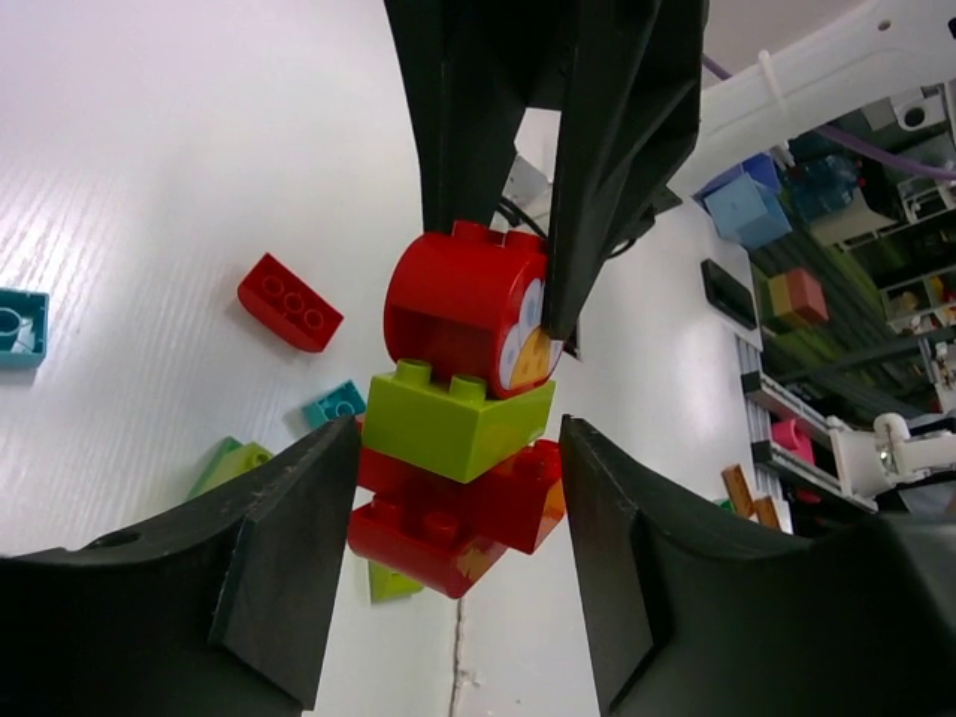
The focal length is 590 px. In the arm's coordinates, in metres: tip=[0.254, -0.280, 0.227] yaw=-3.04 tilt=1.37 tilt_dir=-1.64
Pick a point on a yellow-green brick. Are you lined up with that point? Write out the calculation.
Yellow-green brick: at (445, 429)
Going straight down, the gripper lands at: (457, 432)
Error right in the image ~ -0.006 m
Error up in the image ~ -0.002 m
Image right, in the arm's axes = (cos(yaw), sin(yaw)) = (cos(-3.04), sin(-3.04)) = (-0.995, -0.101)
Image up, in the arm's axes = (-sin(yaw), cos(yaw)) = (0.101, -0.995)
Move = error right * image right + error up * image up = -0.006 * (-0.995, -0.101) + (-0.002) * (0.101, -0.995) = (0.006, 0.003) m
Target = tip + move = (0.254, -0.280) + (0.006, 0.003) = (0.260, -0.277) m
Distance to move = sqrt(0.006**2 + 0.003**2) = 0.007 m
Lined up (within 0.02 m)? 0.007 < 0.02, so yes
